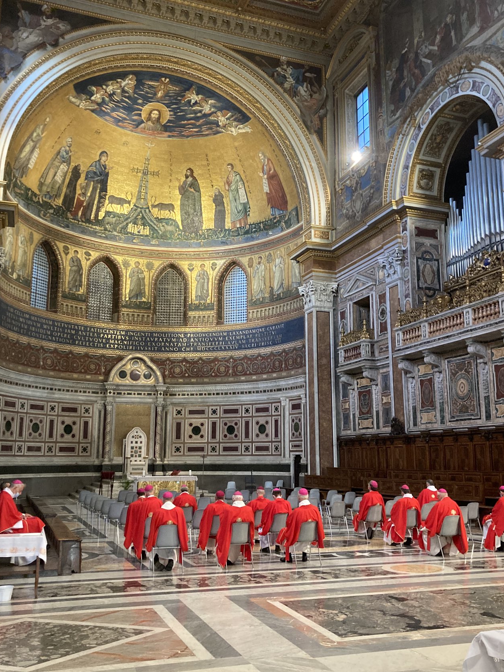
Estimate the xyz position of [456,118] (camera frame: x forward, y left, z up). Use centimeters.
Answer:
(2230, -698, 744)

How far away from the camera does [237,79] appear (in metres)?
28.7

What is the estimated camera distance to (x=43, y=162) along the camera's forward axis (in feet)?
97.0

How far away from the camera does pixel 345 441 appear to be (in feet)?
85.3

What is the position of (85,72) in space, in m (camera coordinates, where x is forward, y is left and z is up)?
(27.12, 6.89, 10.89)

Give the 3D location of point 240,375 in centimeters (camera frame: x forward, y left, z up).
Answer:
(3181, 55, -192)

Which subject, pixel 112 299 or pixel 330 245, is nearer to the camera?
pixel 330 245

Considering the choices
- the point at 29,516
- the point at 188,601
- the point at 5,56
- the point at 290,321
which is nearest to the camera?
the point at 188,601

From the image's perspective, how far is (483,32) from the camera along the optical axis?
19.7 meters

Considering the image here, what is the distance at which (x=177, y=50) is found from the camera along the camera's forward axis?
91.8 ft

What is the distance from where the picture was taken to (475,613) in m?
8.08

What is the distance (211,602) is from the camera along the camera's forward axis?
890 centimetres

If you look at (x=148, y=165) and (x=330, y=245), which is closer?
(x=330, y=245)

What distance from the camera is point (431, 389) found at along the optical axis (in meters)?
21.3

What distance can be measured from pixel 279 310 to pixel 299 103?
30.9ft

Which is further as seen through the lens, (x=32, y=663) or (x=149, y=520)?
(x=149, y=520)

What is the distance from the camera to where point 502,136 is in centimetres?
1791

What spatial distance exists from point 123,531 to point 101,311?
17500 millimetres

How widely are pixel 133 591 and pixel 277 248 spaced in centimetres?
2373

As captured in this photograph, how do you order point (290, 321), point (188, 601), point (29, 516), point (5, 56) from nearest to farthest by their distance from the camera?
point (188, 601)
point (29, 516)
point (5, 56)
point (290, 321)

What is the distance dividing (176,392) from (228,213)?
9.45 metres

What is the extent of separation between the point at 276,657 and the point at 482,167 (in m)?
18.3

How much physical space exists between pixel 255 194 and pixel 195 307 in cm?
646
